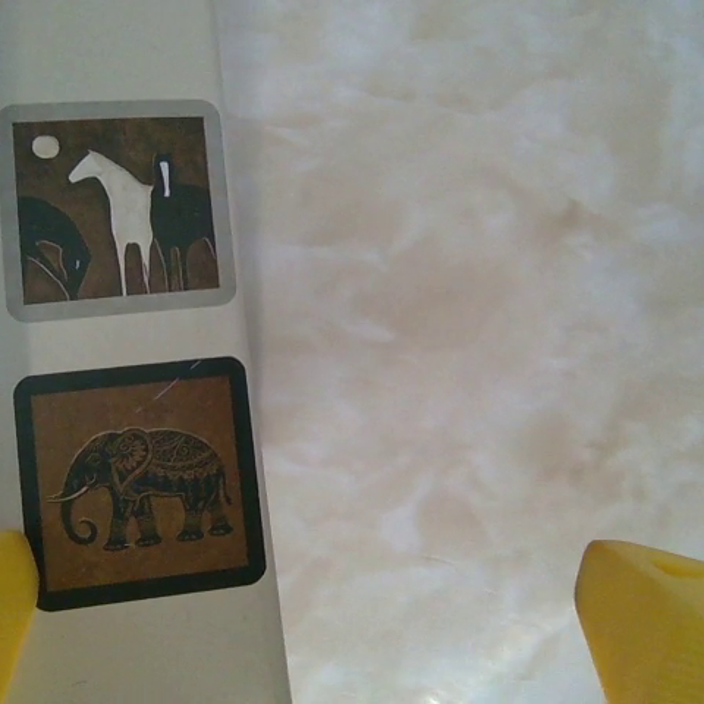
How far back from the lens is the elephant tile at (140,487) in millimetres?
102
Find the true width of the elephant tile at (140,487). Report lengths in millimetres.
40
